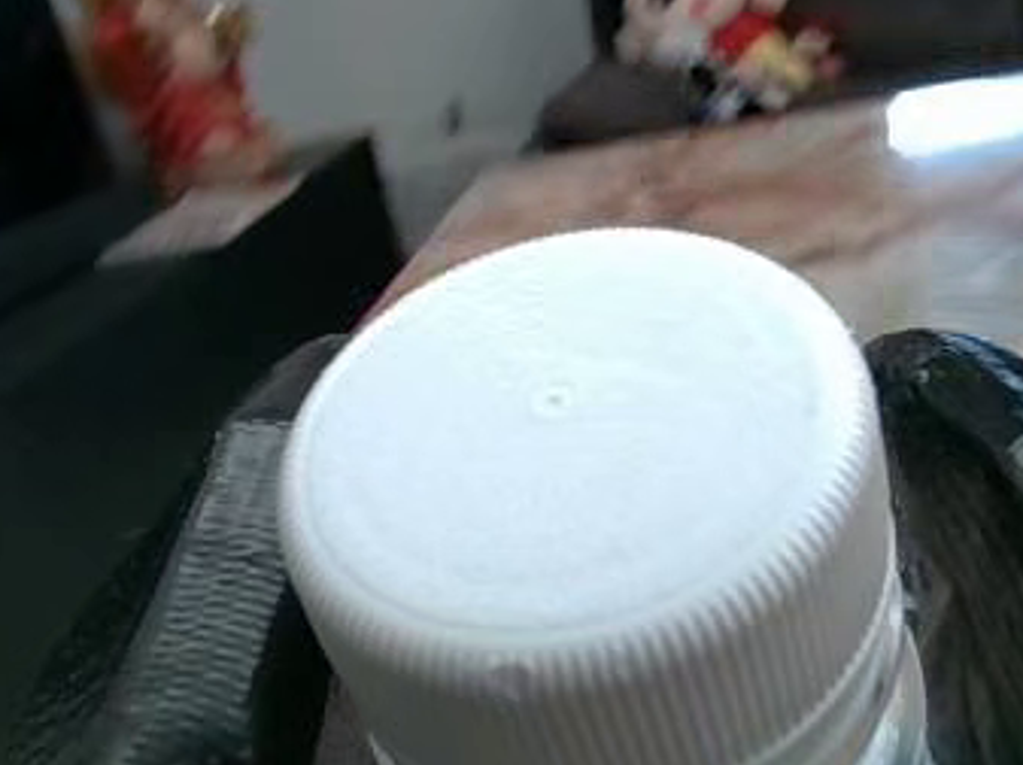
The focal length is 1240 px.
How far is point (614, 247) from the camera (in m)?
0.081
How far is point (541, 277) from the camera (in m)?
0.079
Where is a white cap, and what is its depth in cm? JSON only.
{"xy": [587, 481], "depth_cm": 6.5}
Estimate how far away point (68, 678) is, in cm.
6.1
